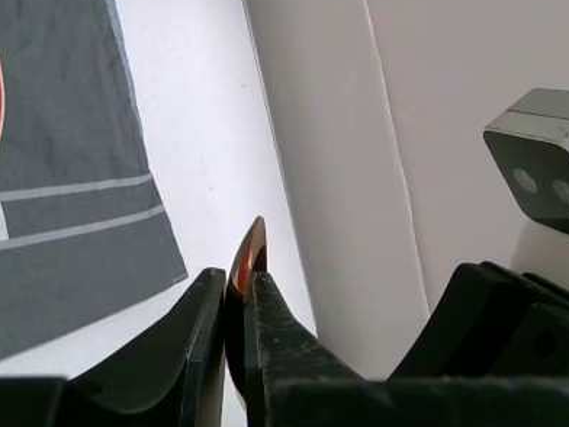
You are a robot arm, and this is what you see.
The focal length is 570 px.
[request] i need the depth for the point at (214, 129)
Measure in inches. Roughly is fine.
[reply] 25 inches
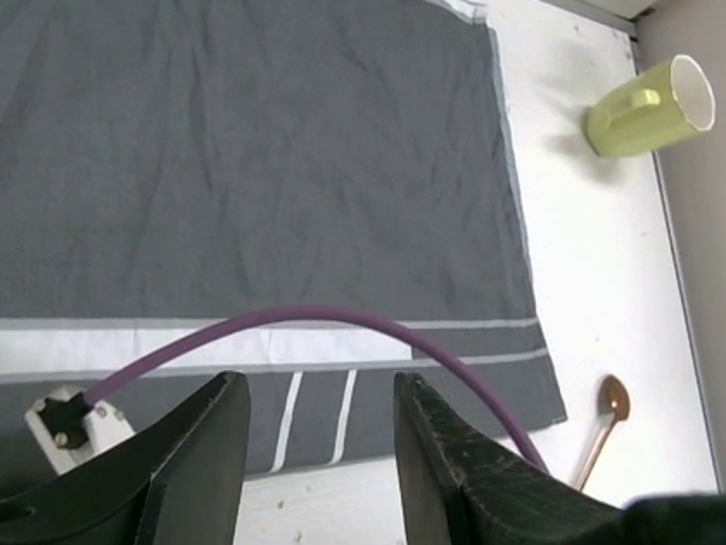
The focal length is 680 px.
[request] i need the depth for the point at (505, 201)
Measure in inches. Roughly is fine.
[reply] 26 inches
